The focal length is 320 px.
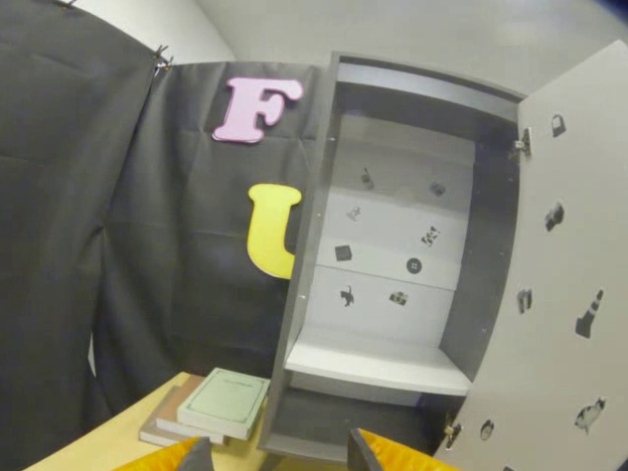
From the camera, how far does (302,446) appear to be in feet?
1.69

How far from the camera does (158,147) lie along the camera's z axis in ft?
3.46

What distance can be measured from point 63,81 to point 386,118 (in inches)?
42.05

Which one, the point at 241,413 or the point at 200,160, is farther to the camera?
the point at 200,160

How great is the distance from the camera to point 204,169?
1.06 metres

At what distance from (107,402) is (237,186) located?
1107 millimetres

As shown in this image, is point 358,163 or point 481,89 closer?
point 481,89

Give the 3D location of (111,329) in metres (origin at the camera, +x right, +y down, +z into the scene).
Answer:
(-0.741, 0.371, 0.941)

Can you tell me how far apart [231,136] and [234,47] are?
1977mm

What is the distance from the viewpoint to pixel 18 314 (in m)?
0.61

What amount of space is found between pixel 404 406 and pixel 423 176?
724mm

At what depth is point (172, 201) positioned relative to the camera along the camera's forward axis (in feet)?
3.42

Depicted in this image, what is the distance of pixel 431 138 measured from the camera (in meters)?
0.82

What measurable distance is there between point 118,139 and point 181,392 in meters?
1.04

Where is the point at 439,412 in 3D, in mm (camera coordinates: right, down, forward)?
(303, 439, 574)

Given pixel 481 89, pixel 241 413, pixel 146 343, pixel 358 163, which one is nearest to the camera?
pixel 481 89

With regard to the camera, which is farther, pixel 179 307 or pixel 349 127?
pixel 179 307

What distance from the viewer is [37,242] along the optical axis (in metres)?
0.70

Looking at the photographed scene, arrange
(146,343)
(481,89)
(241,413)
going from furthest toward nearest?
(146,343) → (241,413) → (481,89)

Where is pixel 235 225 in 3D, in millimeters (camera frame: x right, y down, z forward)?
(-259, -43, 1023)

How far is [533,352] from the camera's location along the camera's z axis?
0.35m

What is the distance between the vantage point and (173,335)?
0.98m

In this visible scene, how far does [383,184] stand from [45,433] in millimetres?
1458
